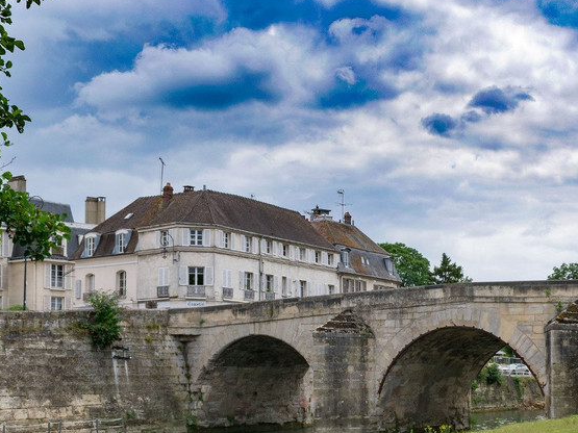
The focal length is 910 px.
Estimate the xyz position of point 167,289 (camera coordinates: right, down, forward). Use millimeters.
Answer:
(-5895, 3588, 44744)

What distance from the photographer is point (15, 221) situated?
7548 mm

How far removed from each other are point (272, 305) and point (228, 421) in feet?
22.0

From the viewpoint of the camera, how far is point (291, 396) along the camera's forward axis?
37.2 m

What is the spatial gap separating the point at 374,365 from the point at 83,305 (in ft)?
84.0

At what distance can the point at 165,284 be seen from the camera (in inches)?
1767

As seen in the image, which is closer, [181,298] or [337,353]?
[337,353]

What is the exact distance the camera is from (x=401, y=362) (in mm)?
26707

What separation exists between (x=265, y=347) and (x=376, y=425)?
7850 millimetres

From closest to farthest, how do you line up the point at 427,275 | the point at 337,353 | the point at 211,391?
the point at 337,353
the point at 211,391
the point at 427,275

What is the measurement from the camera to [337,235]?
5729 cm

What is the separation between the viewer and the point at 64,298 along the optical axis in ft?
166

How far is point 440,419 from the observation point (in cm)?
3001

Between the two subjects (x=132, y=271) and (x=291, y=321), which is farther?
(x=132, y=271)

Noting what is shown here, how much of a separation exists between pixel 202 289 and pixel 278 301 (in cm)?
1489

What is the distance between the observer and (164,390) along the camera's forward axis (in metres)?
32.3

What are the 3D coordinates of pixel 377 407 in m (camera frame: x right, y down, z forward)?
(2.61, 5.64, 26.59)

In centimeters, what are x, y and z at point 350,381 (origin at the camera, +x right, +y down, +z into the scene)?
(178, 478, 2614)

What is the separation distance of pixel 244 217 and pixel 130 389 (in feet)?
59.2

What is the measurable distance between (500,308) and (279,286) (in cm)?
2641

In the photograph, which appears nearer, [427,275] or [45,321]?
[45,321]

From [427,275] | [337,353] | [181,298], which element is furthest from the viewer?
[427,275]

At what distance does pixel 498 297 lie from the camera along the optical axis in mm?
23544
